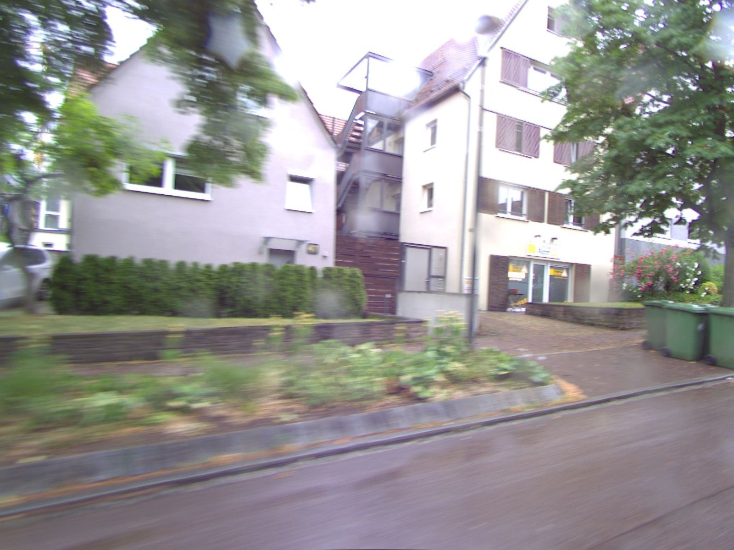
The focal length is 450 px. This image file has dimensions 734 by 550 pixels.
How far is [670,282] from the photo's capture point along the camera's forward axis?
1902 centimetres

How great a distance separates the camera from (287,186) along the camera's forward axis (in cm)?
1462

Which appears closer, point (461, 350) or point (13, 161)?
point (461, 350)

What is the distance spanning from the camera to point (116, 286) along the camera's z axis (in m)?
10.8

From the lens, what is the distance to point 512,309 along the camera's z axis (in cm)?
1738

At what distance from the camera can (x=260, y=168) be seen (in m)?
6.85

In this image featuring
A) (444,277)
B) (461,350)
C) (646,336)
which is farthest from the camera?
(444,277)

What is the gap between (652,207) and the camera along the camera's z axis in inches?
534

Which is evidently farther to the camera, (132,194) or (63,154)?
(132,194)

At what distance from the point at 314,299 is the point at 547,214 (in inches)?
493

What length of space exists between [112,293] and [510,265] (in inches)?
572

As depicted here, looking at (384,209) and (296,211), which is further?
(384,209)

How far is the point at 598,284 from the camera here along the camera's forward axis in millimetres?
21052

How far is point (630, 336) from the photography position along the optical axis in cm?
1118

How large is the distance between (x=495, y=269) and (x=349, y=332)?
10.7 m

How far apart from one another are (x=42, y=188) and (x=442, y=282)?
12809 mm

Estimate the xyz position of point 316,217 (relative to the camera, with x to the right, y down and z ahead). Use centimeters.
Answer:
(-163, -181, 1467)

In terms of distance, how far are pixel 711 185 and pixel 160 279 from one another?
1443 centimetres

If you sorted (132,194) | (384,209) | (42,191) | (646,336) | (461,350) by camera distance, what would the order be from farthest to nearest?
1. (384,209)
2. (132,194)
3. (42,191)
4. (646,336)
5. (461,350)

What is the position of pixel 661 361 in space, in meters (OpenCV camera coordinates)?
(5.41, 1.54, 8.15)

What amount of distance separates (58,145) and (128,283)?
3172 mm

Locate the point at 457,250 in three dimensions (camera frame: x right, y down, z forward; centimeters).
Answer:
(350, -93, 1733)

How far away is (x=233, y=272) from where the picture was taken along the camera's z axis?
11.5 metres
